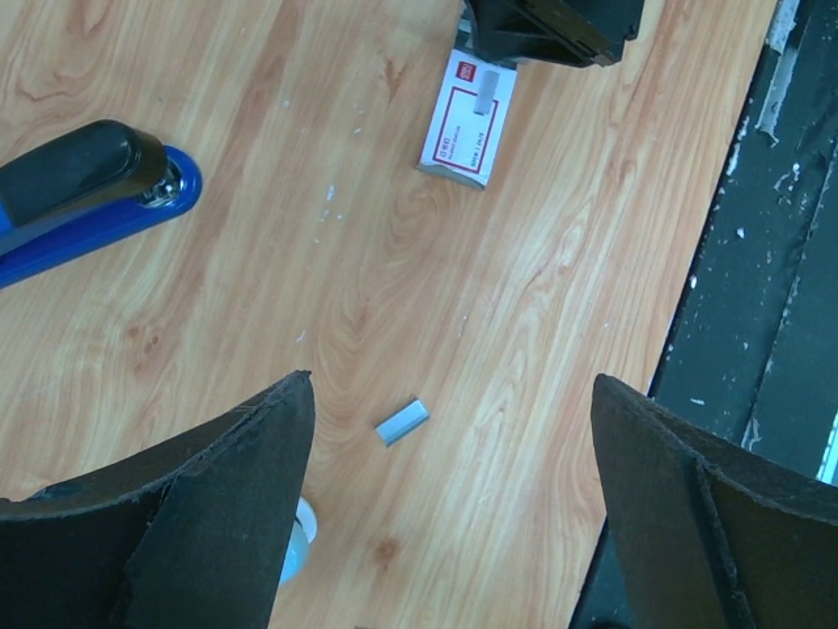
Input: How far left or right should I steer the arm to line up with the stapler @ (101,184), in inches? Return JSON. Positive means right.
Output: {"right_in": -5.9}
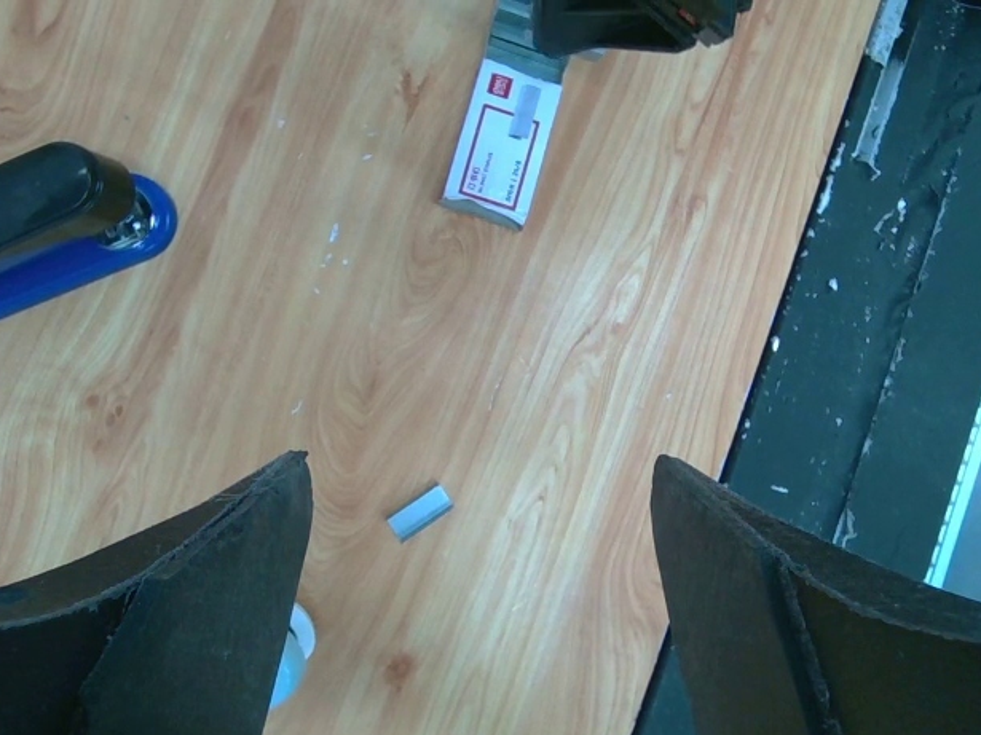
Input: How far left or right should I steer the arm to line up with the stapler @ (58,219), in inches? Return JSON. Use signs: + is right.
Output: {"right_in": -5.8}
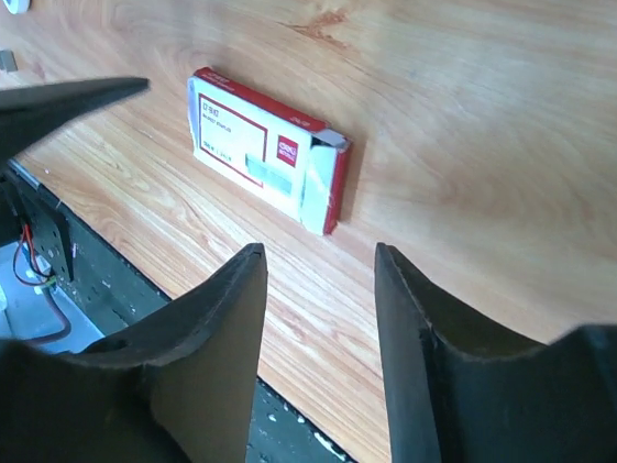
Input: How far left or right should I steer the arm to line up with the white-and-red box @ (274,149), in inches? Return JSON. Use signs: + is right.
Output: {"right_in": -0.7}
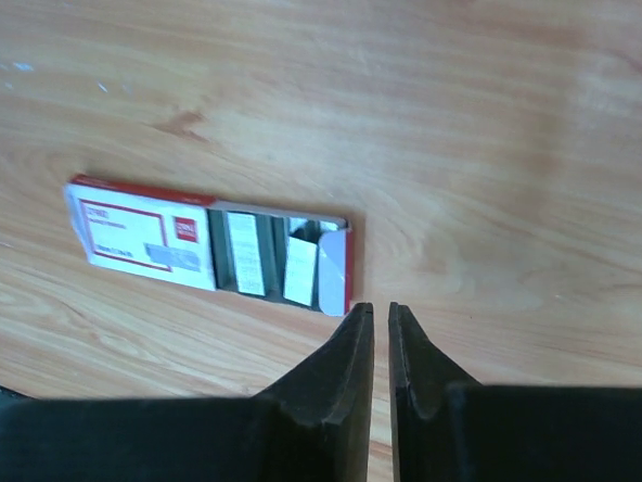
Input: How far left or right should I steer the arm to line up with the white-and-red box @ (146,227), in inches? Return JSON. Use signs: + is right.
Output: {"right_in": -3.8}
